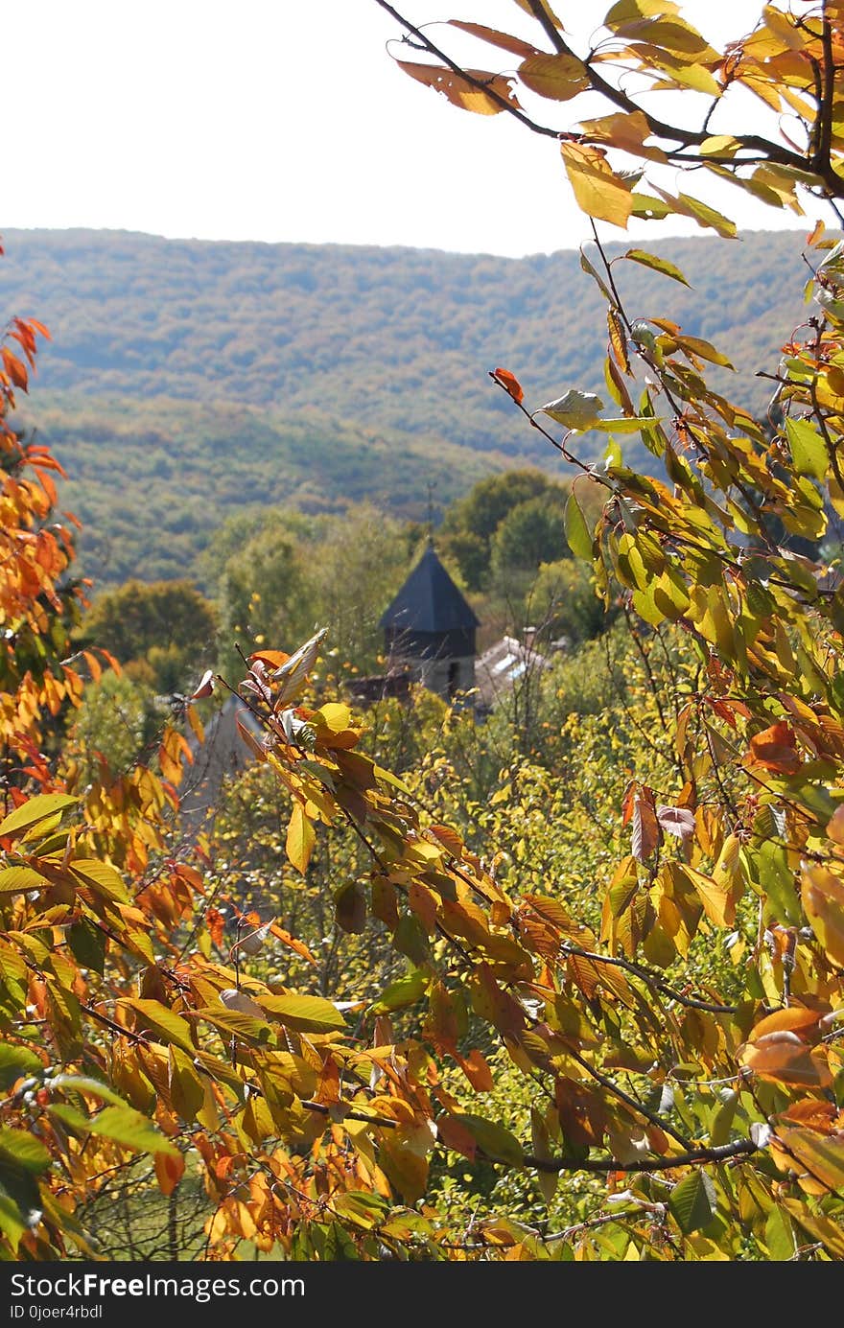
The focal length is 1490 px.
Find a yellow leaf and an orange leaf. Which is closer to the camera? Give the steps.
Yellow leaf: pixel (464, 86), depth ~ 114.8 cm
Orange leaf: pixel (785, 1060), depth ~ 103.2 cm
Comparison: 103.2 < 114.8
Answer: orange leaf
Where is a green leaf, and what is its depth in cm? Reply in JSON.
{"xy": [130, 1130], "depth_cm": 92.7}
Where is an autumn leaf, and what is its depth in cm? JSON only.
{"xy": [597, 185], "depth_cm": 110.7}
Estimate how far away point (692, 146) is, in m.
1.216
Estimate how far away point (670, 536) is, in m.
1.330
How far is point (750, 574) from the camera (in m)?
1.343
